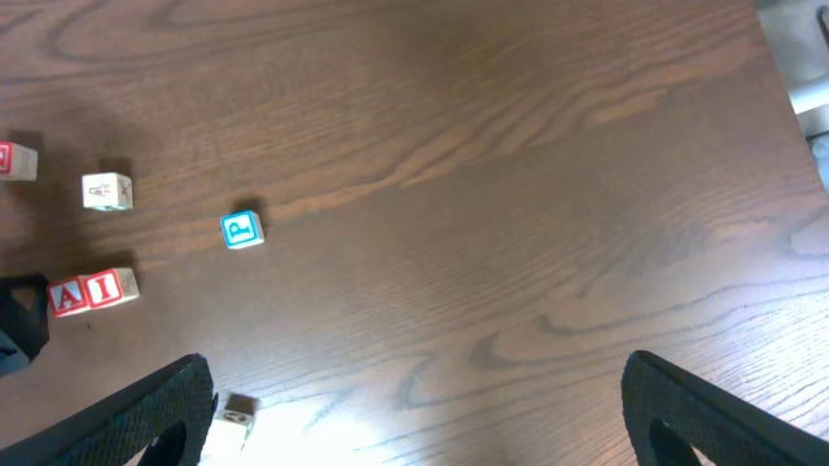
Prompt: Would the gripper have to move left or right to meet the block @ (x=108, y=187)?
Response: left

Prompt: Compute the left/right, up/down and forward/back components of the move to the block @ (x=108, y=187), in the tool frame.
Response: 28.6 centimeters to the left; 5.3 centimeters down; 29.8 centimeters forward.

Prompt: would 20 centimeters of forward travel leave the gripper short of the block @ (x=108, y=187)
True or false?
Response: True.

